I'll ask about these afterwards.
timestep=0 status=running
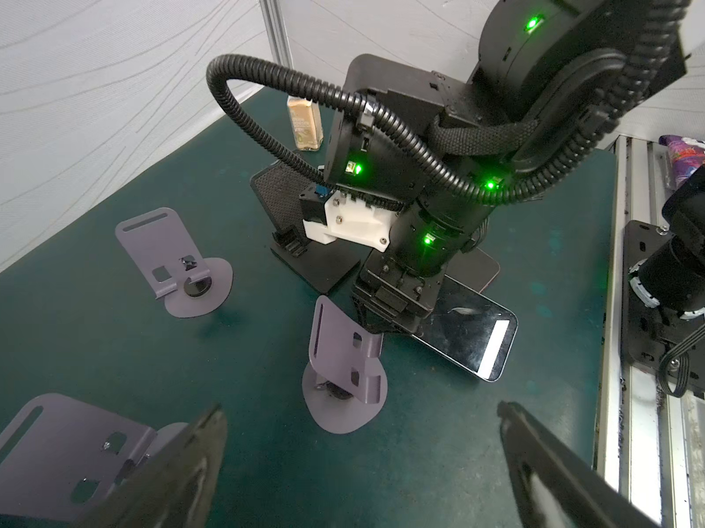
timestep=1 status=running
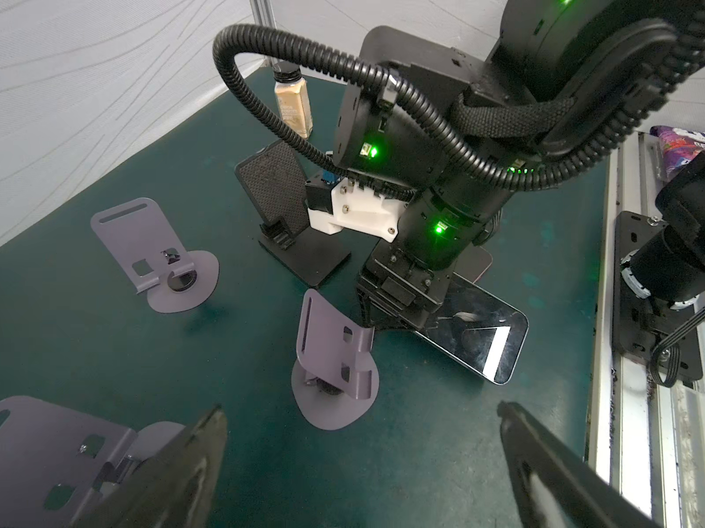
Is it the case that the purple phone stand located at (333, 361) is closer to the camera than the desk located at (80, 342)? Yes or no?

Yes

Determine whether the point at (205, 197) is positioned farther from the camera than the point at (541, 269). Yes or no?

Yes

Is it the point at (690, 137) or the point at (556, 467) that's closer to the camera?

The point at (556, 467)

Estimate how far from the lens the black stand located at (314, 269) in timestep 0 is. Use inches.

14.9 inches

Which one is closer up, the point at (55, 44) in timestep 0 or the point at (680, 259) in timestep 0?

The point at (680, 259) in timestep 0

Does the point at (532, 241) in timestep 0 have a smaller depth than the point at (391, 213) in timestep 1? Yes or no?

No

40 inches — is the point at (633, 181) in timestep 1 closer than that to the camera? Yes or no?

Yes

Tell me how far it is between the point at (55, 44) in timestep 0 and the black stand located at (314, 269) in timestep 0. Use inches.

17.7 inches

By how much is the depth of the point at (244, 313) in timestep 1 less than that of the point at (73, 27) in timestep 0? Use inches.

2.4 inches

